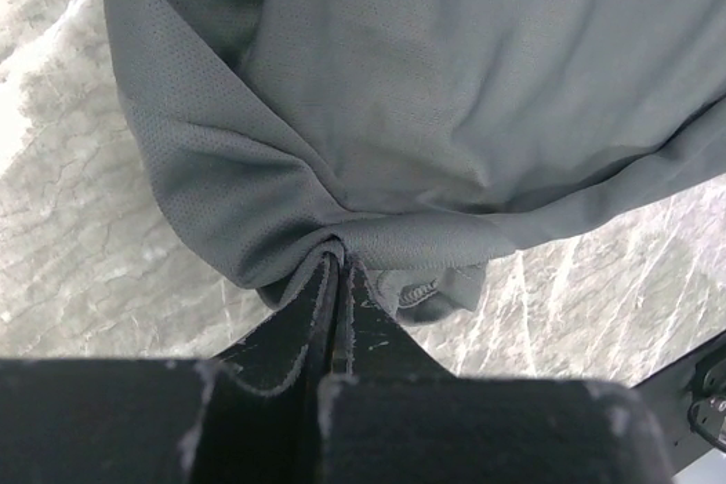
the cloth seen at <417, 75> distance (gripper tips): 90 millimeters
